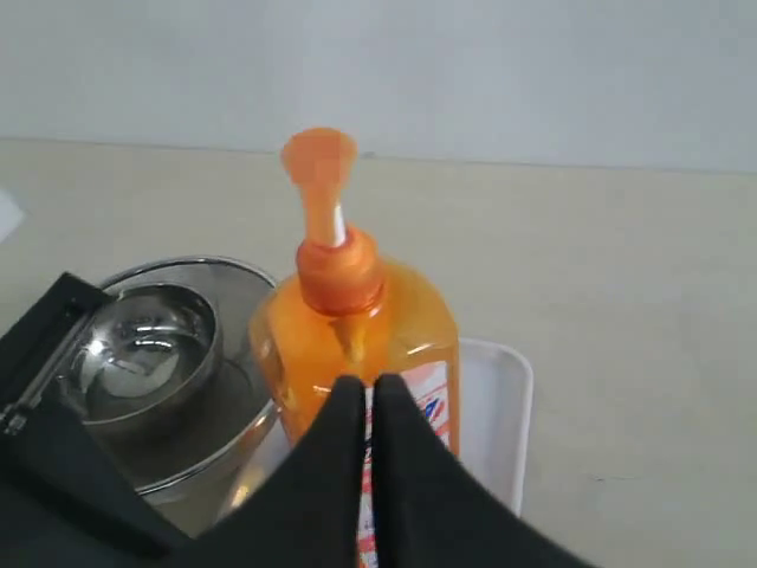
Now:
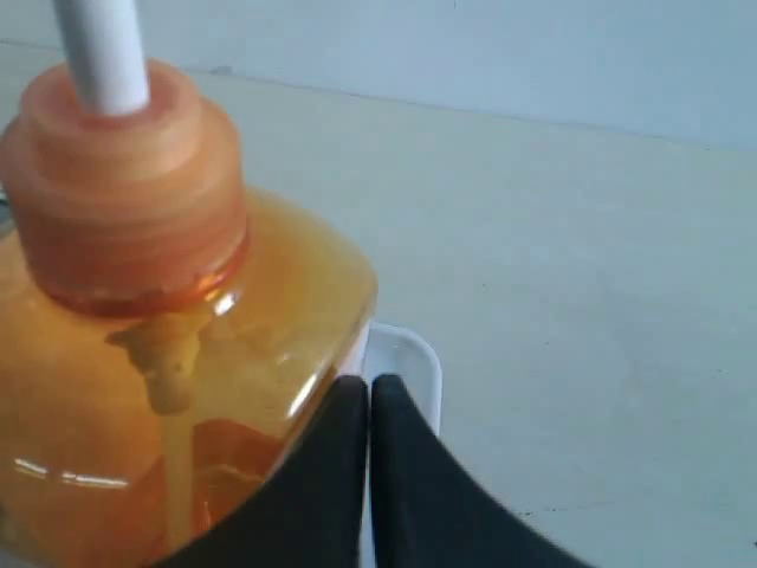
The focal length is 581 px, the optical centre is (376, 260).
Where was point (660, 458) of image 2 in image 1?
[713, 442]
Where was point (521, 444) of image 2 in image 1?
[593, 428]
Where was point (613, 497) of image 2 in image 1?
[666, 469]
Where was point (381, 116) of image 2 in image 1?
[492, 176]
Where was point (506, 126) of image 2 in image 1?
[602, 173]
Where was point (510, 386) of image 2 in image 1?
[588, 386]
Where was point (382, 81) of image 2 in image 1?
[491, 148]
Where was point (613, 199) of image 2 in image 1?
[698, 231]
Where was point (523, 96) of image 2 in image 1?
[614, 148]
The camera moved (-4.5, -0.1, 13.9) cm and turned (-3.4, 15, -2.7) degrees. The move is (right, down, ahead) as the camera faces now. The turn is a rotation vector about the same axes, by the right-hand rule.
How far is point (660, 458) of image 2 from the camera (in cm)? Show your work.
Same point in image 1: (713, 442)
Lens distortion: small
With the camera's turn undone = (713, 442) rotated by (3.4, -15, 2.7) degrees = (523, 399)
Parallax in x = 523 − 660 = -137 px
Pixels from centre = 523 − 376 = 147 px
Depth = (focal length × move right − pixels from centre × move ahead) / parallax = (581 × (-4.5) − 147 × 13.9) / (-137) = (-2614.5 − 2043.3) / (-137) = -4657.8 / (-137) = 34.0 cm
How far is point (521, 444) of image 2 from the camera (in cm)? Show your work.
Same point in image 1: (593, 428)
Lens distortion: small
With the camera's turn undone = (593, 428) rotated by (3.4, -15, 2.7) degrees = (423, 389)
Parallax in x = 423 − 521 = -98 px
Pixels from centre = 423 − 376 = 47 px
Depth = (focal length × move right − pixels from centre × move ahead) / parallax = (581 × (-4.5) − 47 × 13.9) / (-98) = (-2614.5 − 653.3) / (-98) = -3267.8 / (-98) = 33.3 cm
